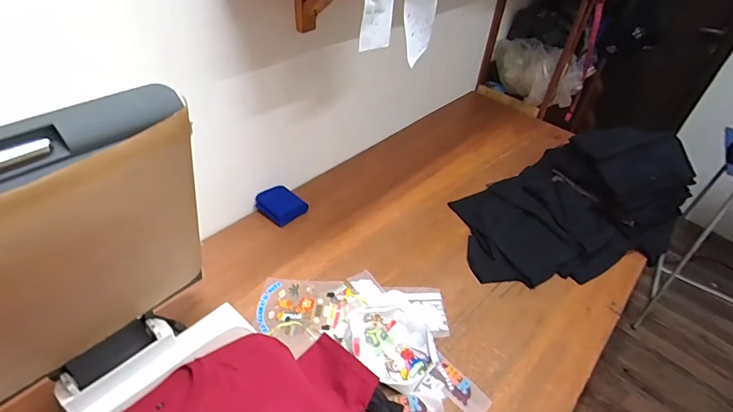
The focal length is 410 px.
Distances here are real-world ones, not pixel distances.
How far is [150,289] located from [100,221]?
0.618ft

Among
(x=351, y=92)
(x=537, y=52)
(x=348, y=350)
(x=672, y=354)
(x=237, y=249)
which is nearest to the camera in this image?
(x=348, y=350)

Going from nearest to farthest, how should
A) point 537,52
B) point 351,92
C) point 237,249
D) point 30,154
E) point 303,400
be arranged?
point 30,154
point 303,400
point 237,249
point 351,92
point 537,52

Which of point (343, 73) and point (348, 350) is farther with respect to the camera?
point (343, 73)

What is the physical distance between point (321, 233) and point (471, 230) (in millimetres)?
435

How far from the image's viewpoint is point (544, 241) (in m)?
1.134

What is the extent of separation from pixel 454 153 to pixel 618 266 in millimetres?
647

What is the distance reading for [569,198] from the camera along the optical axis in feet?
4.097

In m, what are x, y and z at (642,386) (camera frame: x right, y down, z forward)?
(1.178, 0.770, 1.755)

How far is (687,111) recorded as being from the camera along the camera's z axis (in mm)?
2168

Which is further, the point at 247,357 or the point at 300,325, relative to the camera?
the point at 300,325

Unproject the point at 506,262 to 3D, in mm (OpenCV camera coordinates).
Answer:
(375, 151, 1104)

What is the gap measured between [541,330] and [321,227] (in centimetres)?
61.5

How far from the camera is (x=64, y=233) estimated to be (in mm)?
523

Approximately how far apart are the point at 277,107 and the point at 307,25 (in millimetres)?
240

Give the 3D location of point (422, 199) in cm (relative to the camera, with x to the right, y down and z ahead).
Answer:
(17.4, -1.9, 128.1)

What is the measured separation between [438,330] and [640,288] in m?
1.735

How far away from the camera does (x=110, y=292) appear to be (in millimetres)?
626

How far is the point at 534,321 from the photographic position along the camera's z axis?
3.323 feet

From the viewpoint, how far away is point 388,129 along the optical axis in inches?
63.14

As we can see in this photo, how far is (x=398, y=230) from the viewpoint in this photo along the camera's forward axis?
3.826ft

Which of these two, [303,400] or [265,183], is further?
[265,183]

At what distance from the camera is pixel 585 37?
160.7 centimetres
